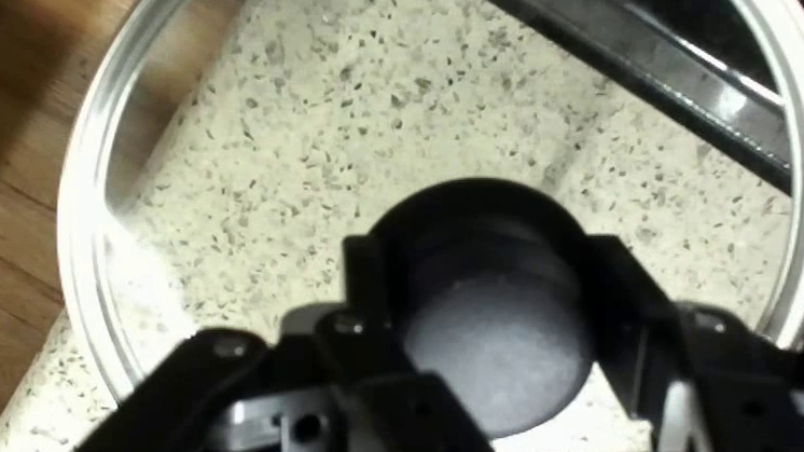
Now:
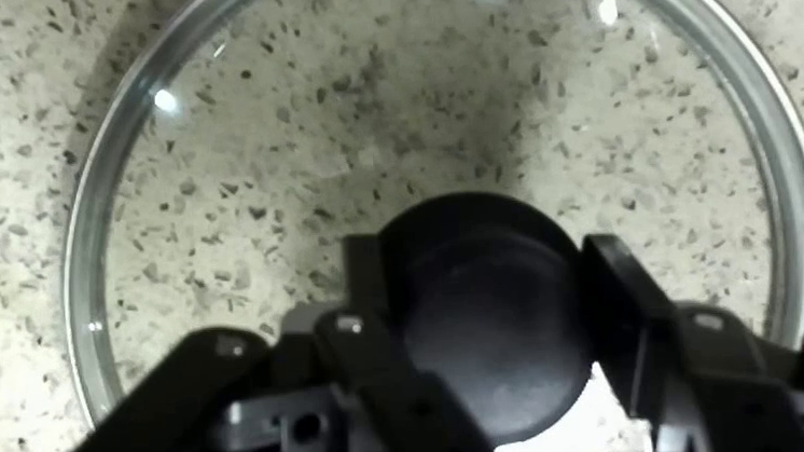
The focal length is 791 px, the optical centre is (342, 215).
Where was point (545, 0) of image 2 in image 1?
hidden
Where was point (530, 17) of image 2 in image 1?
hidden
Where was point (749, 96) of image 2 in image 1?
hidden
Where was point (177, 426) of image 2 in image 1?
on the gripper
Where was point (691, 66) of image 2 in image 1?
hidden
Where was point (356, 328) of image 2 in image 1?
on the gripper
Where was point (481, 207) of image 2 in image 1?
moved
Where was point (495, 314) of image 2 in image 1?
moved
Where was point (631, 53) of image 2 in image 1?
hidden
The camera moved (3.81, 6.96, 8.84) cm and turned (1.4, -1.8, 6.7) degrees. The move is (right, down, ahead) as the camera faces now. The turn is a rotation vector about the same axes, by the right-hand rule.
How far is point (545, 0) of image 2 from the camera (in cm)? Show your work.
In image 1: hidden, so can't triangulate
Depth ≈ 20.2 cm
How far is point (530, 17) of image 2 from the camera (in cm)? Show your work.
In image 1: hidden, so can't triangulate
Depth ≈ 20.2 cm
